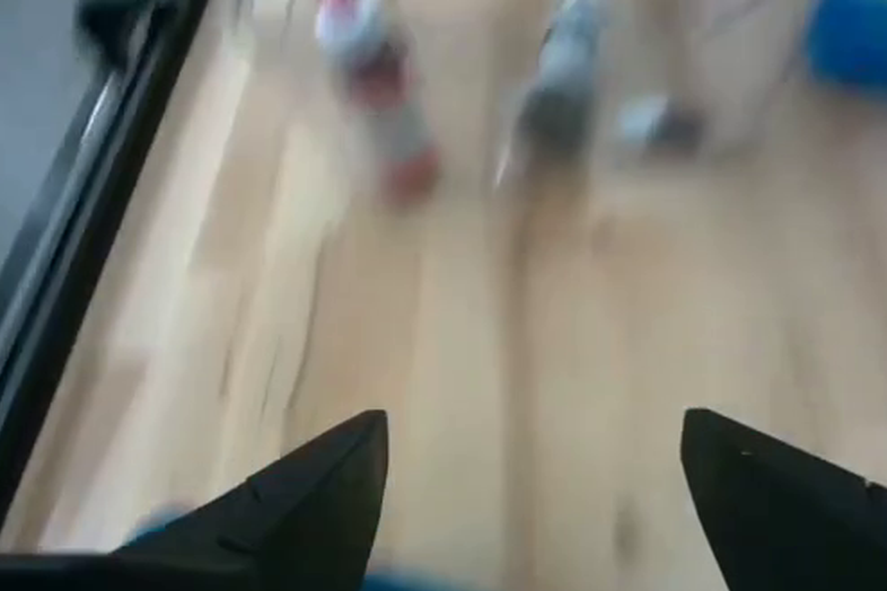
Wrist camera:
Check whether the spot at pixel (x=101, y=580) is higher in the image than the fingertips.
No

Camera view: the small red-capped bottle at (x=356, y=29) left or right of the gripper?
left

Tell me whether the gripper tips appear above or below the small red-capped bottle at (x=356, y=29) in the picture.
Below

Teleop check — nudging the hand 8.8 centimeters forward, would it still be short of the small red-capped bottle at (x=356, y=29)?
Yes

